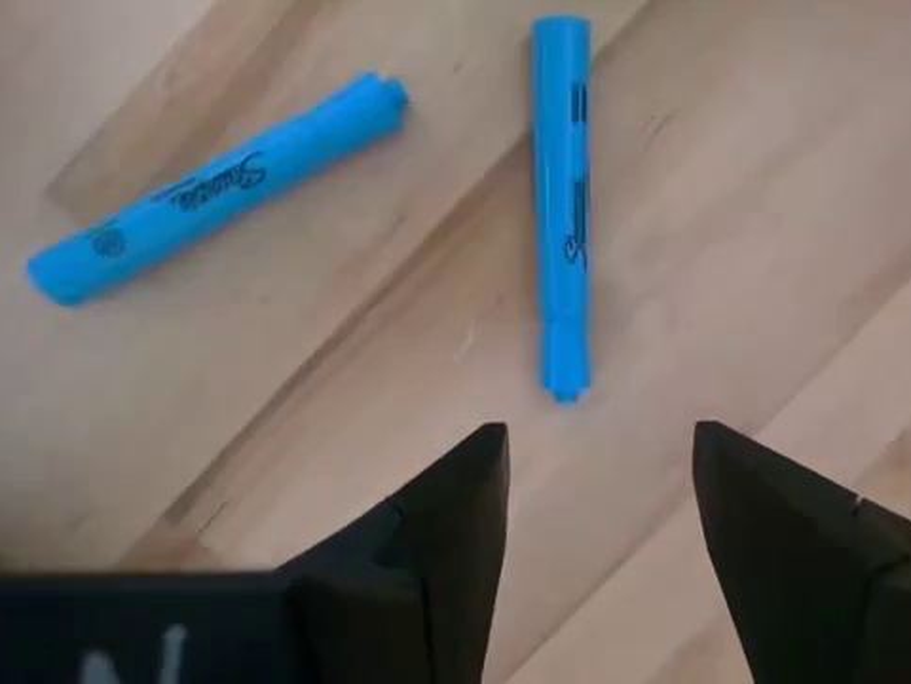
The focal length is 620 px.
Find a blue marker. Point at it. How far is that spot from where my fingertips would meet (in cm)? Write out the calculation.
Where the fingertips would meet: pixel (606, 455), depth ≈ 11.0 cm
Blue marker: pixel (86, 265), depth ≈ 17.8 cm
Forward = object depth − fingertip depth = 17.8 − 11.0 = 6.8 cm
Right of the fingertips ≈ -14.5 cm
Down from the fingertips ≈ -4.3 cm
Straight-line distance = √(forward² + right² + down²) = √(6.8² + (-14.5)² + (-4.3)²) = 16.6 cm
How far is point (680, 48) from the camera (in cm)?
20.8
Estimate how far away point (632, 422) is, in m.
0.231
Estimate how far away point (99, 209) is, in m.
0.192
